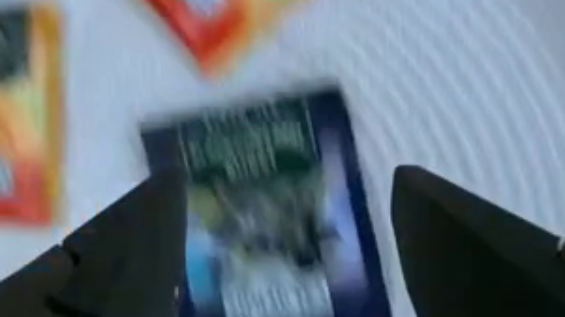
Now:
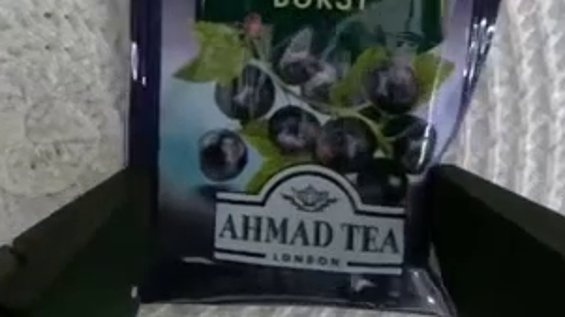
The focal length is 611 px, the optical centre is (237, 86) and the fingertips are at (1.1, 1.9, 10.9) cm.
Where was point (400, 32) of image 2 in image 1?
[302, 173]
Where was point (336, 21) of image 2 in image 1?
[265, 174]
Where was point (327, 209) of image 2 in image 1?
[282, 283]
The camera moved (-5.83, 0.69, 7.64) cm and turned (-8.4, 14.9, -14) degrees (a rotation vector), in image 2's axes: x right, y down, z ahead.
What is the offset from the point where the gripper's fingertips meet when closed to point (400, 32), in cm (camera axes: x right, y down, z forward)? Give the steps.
Match in image 1: (302, 173)
Lens distortion: small
With the camera's turn undone = (302, 173) rotated by (8.4, -14.9, 14) degrees = (131, 77)
Shift in x = 131 - 400 = -269 px
Pixels from centre = 131 - 237 = -106 px
Depth = (focal length · move right - pixels from centre · move ahead) / shift = (611 · (-5.83) - (-106) · 7.64) / (-269) = (-3562.13 - (-809.84)) / (-269) = -2752.29 / (-269) = 10.2 cm
Right of the camera = (x - centre x) · depth / focal length = (400 - 237) · 10.2 / 611 = 2.7 cm
Down from the camera = (y - centre y) · depth / focal length = (32 - 86) · 10.2 / 611 = -0.9 cm
Offset = (right, down, depth) - fingertips = (2.7, -0.9, 10.2) - (1.1, 1.9, 10.9) = (1.6, -2.8, -0.7) cm
Would closing now pinch that exact spot? no
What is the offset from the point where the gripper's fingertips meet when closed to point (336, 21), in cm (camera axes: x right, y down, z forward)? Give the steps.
Match in image 1: (265, 174)
Lens distortion: small
With the camera's turn undone = (265, 174) rotated by (8.4, -14.9, 14) degrees = (94, 70)
Shift in x = 94 - 336 = -242 px
Pixels from centre = 94 - 237 = -143 px
Depth = (focal length · move right - pixels from centre · move ahead) / shift = (611 · (-5.83) - (-143) · 7.64) / (-242) = (-3562.13 - (-1092.52)) / (-242) = -2469.61 / (-242) = 10.2 cm
Right of the camera = (x - centre x) · depth / focal length = (336 - 237) · 10.2 / 611 = 1.7 cm
Down from the camera = (y - centre y) · depth / focal length = (21 - 86) · 10.2 / 611 = -1.1 cm
Offset = (right, down, depth) - fingertips = (1.7, -1.1, 10.2) - (1.1, 1.9, 10.9) = (0.6, -3.0, -0.7) cm
Would closing now pinch that exact spot? no
